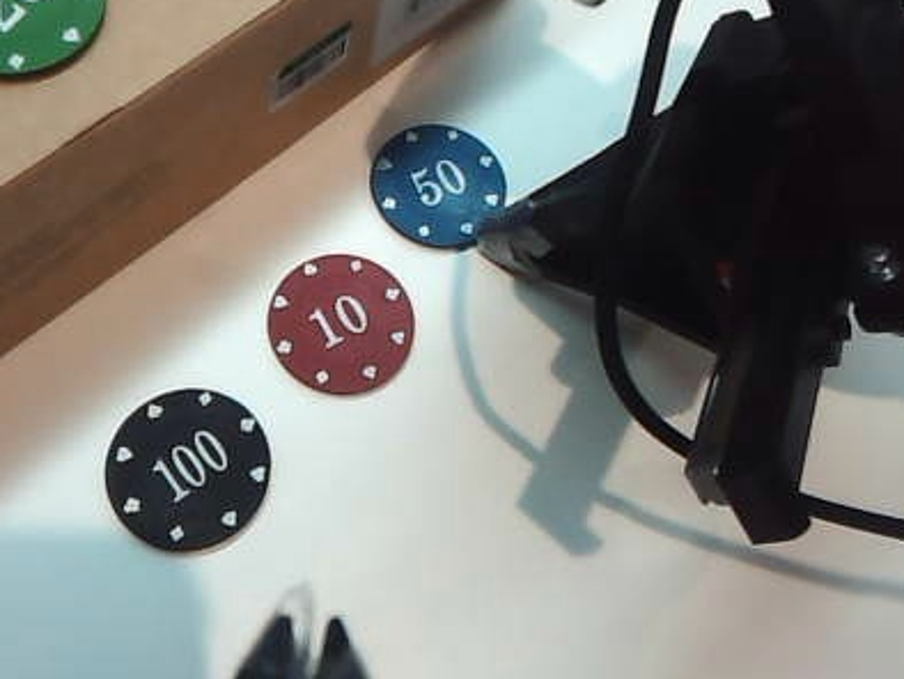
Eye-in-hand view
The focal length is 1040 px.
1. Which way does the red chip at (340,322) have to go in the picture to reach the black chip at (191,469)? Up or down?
down
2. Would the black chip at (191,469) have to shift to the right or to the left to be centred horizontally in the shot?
right
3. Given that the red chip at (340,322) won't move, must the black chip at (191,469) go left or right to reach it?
right
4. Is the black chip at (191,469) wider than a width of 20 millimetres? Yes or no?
yes
